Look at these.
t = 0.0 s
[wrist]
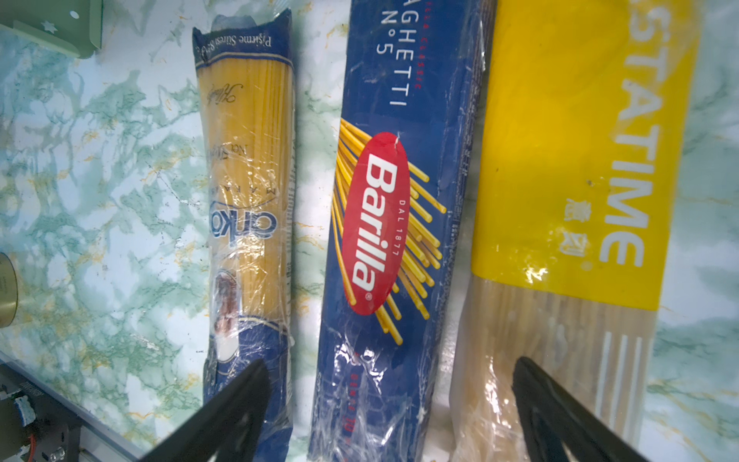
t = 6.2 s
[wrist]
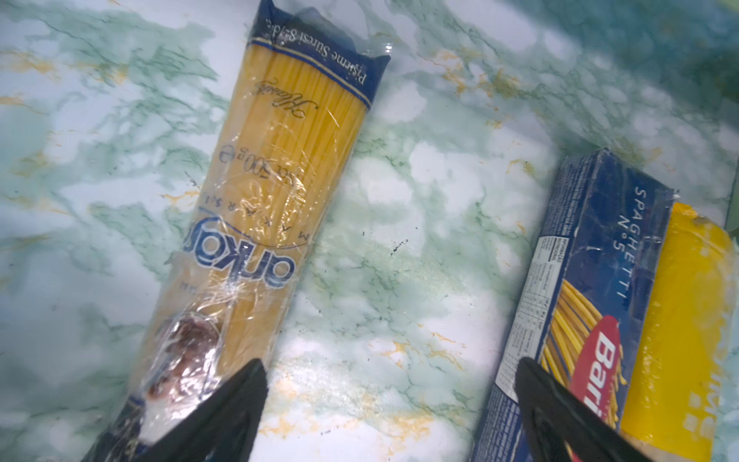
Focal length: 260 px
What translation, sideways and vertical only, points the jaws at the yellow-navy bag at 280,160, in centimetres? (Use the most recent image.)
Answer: Needs 5.6 cm left and 5.5 cm up to point at the yellow-navy bag at 280,160.
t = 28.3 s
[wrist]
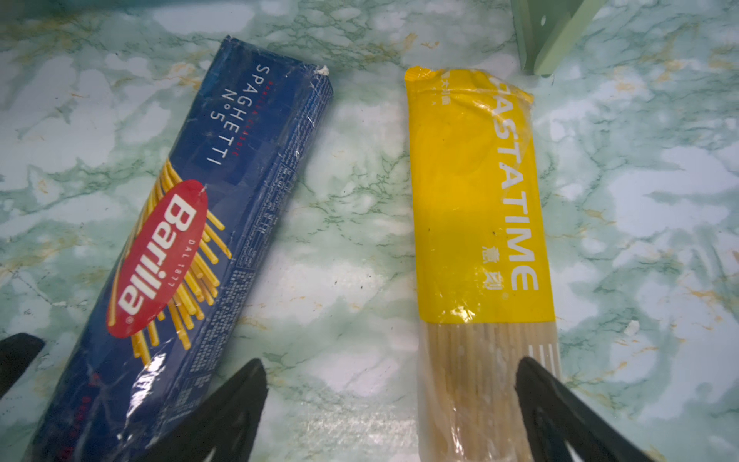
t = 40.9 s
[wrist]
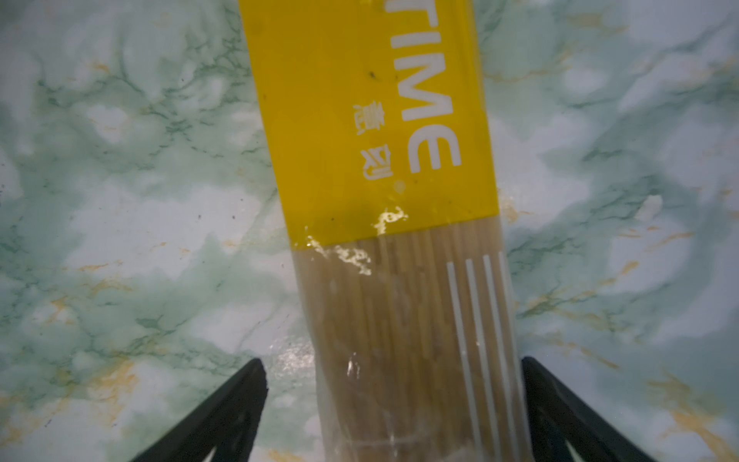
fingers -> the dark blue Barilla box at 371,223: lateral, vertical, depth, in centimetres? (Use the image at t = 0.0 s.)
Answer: Move 0.7 cm left, 3.1 cm up and 5.1 cm forward.
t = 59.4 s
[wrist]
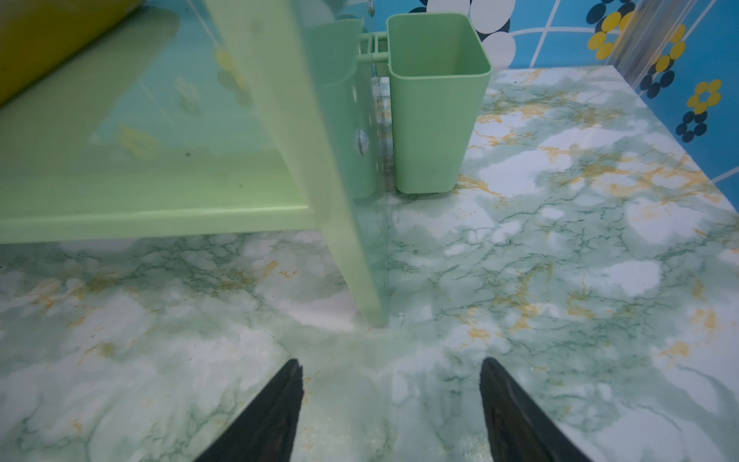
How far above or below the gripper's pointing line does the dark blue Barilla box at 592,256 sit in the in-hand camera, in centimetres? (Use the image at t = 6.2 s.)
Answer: Nudge it 0.2 cm up.
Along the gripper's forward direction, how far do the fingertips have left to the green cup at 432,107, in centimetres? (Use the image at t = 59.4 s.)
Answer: Roughly 11.2 cm.
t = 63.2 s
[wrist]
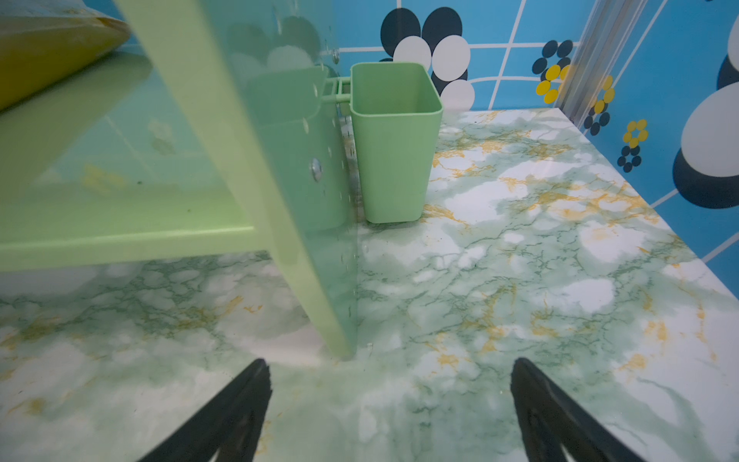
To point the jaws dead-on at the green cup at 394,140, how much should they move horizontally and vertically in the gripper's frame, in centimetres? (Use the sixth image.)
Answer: It needs 0.5 cm right and 5.7 cm up.
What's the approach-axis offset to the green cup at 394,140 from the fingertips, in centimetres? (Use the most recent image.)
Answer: I'd say 11.6 cm.
